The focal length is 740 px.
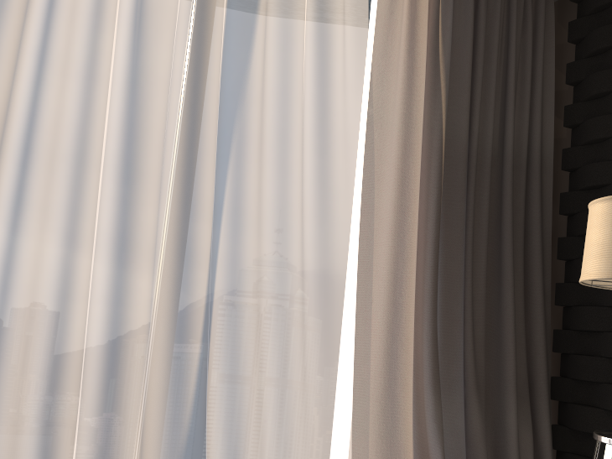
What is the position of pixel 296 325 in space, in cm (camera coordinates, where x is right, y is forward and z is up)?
(-3, 262, -34)

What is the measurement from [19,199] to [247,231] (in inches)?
27.4

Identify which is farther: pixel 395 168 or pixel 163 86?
pixel 395 168

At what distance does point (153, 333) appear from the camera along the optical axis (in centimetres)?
245

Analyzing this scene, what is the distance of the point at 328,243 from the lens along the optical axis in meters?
2.73

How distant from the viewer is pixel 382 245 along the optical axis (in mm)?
2812

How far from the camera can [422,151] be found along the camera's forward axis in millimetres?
2948

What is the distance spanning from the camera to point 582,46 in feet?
10.4

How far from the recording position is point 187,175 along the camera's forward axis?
2498mm

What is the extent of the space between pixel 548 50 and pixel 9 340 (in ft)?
8.31

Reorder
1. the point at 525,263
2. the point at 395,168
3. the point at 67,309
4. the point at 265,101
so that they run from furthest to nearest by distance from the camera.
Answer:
the point at 525,263 > the point at 395,168 > the point at 265,101 > the point at 67,309

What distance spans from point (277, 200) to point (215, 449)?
34.0 inches

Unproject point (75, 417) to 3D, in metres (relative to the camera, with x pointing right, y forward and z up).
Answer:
(-0.65, 2.22, -0.54)

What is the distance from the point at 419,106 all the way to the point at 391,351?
962mm

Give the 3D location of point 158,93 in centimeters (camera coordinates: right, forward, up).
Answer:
(-46, 240, 43)

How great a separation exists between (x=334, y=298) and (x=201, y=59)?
95 cm

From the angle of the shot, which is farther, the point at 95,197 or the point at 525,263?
the point at 525,263

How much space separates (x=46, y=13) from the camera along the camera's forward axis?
2332 mm

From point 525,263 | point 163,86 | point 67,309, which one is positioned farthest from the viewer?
point 525,263

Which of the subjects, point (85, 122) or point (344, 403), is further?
point (344, 403)

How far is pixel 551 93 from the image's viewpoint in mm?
3292

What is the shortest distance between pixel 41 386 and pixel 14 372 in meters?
0.09

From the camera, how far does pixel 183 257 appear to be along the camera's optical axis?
2.47 m
